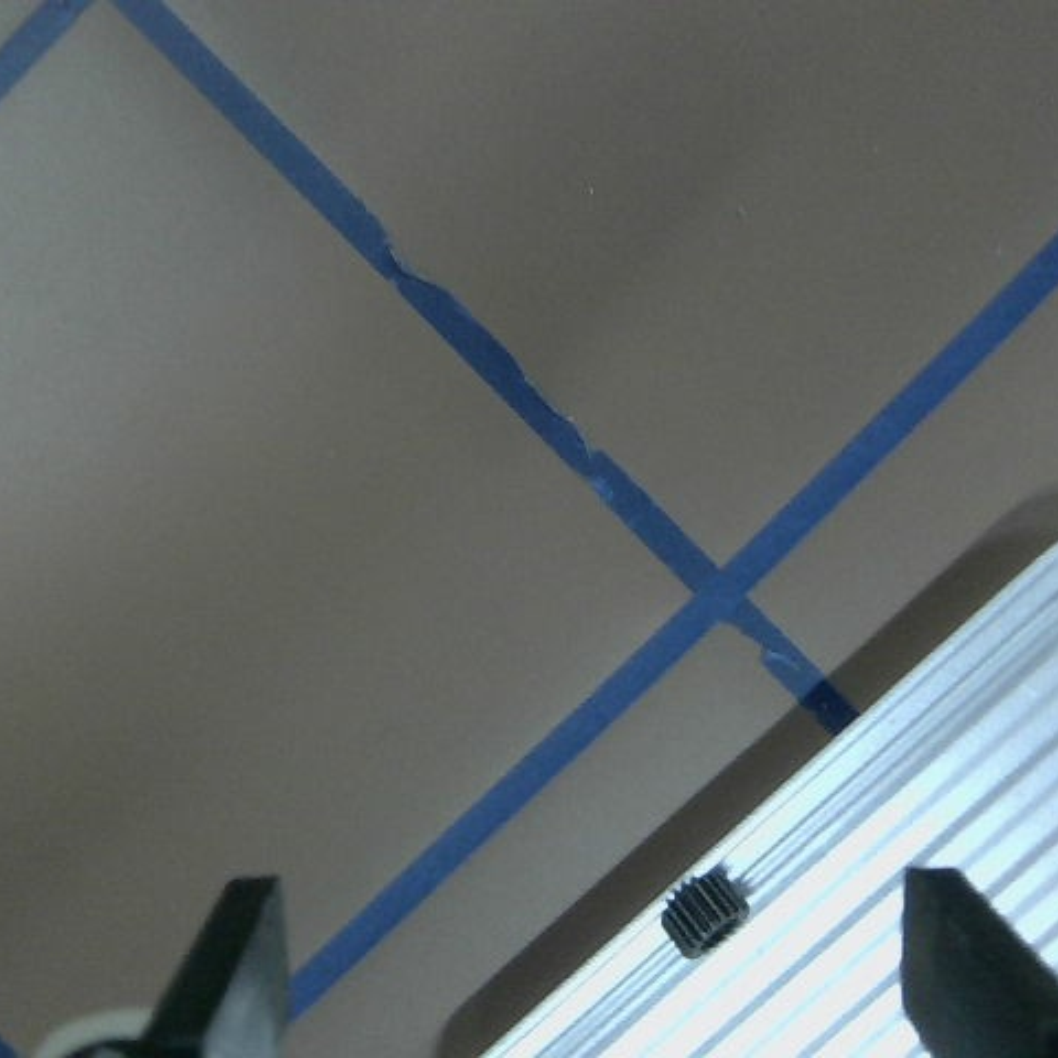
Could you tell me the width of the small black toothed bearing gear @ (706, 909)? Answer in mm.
About 21 millimetres.
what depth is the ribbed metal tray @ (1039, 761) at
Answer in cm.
About 27.6 centimetres.
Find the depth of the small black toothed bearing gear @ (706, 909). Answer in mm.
About 265 millimetres.
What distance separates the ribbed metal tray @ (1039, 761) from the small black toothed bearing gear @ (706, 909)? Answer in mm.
About 99 millimetres.
